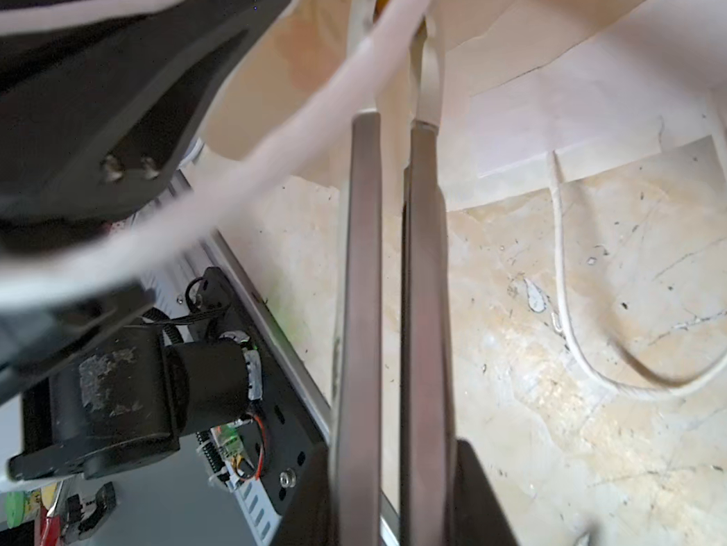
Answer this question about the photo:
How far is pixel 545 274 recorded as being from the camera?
0.228 meters

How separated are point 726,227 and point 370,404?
17.3 centimetres

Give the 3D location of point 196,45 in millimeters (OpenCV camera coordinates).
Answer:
(-39, -50, 104)

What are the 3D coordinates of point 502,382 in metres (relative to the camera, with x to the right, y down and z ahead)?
(0.073, 0.051, 0.247)

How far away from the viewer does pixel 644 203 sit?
0.195 m

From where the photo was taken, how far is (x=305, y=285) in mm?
359

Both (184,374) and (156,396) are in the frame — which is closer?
(156,396)

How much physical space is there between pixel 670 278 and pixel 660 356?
31mm

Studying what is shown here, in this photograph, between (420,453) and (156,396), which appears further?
(156,396)

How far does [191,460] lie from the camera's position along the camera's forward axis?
481 mm

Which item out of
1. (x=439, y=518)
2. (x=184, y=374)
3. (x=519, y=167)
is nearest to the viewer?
(x=439, y=518)

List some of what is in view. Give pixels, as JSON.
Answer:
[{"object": "cord handle", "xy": [284, 149]}]

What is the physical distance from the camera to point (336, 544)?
0.077 metres

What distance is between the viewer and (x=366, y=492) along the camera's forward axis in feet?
0.256

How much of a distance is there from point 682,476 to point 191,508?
1.404 feet

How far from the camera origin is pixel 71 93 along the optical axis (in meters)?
0.094

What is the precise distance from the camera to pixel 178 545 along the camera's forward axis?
0.495m

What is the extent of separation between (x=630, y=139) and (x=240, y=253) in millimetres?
322
